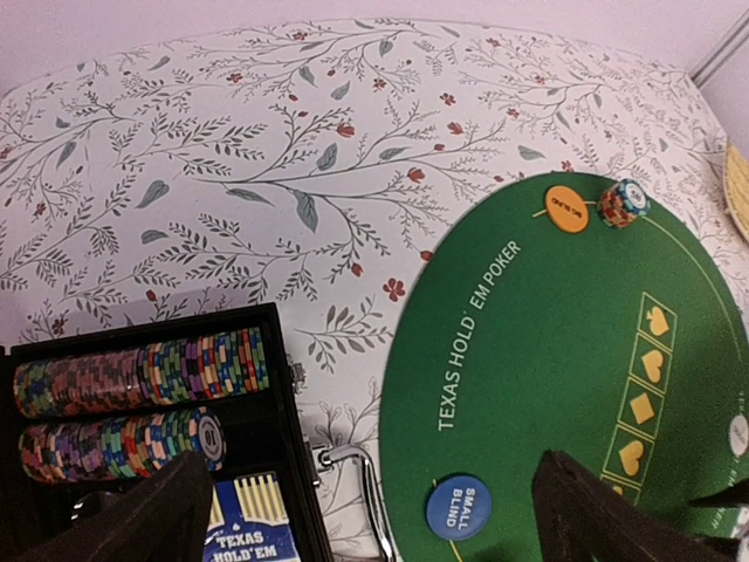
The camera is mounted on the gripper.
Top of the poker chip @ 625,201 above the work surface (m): 0.043
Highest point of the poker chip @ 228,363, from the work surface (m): 0.046
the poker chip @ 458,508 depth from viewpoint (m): 0.241
